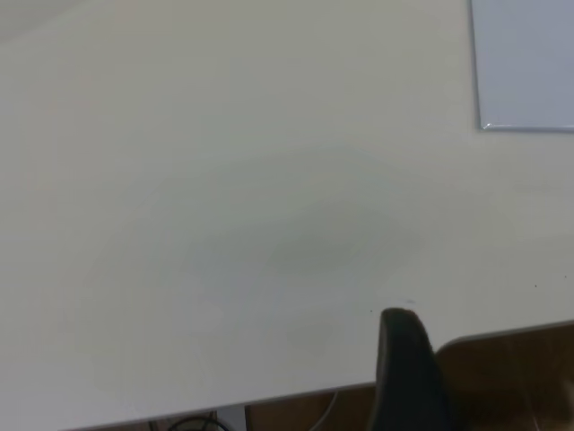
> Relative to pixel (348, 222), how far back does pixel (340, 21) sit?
10.1 cm.
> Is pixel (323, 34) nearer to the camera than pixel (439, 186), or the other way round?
Pixel (439, 186).
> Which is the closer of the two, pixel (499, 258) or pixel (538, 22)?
Pixel (499, 258).
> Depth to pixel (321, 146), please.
54.4 cm.
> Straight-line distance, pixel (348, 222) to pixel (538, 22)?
29.8 cm.
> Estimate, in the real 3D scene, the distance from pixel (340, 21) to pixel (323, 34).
2.5 cm.
